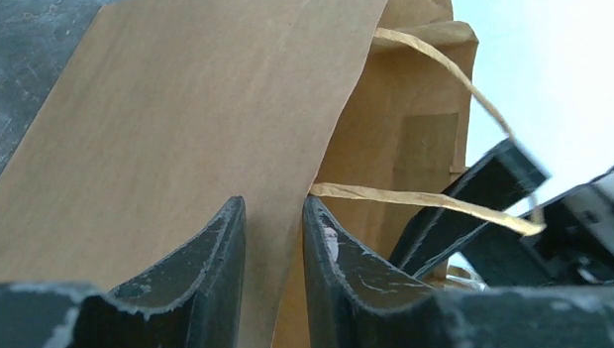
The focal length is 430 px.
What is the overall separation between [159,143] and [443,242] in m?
0.14

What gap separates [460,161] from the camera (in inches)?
9.60

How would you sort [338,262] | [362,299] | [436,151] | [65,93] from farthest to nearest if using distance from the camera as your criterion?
[65,93] → [436,151] → [338,262] → [362,299]

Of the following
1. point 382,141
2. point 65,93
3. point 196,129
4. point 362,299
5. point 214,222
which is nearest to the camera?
point 362,299

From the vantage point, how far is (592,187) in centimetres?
17.5

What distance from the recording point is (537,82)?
66.8 cm

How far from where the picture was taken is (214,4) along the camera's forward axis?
0.24 m

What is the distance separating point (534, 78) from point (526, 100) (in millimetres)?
37

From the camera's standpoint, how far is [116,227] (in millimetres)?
190

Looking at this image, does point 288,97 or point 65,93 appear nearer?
point 288,97

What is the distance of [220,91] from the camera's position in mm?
191

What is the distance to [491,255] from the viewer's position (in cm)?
22.9

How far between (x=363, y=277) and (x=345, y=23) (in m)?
0.12

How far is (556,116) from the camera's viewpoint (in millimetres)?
682

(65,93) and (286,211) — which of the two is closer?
(286,211)

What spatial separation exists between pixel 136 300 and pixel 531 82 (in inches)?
28.66

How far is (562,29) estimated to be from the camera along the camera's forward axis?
613mm

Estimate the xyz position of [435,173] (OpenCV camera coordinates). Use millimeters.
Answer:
(72, -1, 247)

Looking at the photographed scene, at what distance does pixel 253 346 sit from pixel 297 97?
0.09 metres

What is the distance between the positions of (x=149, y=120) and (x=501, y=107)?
2.113ft

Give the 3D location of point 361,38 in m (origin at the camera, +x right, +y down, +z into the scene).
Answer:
(0.021, -0.052, 0.162)

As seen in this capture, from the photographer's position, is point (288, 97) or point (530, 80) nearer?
point (288, 97)

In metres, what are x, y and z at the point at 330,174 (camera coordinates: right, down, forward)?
(0.014, 0.000, 0.278)
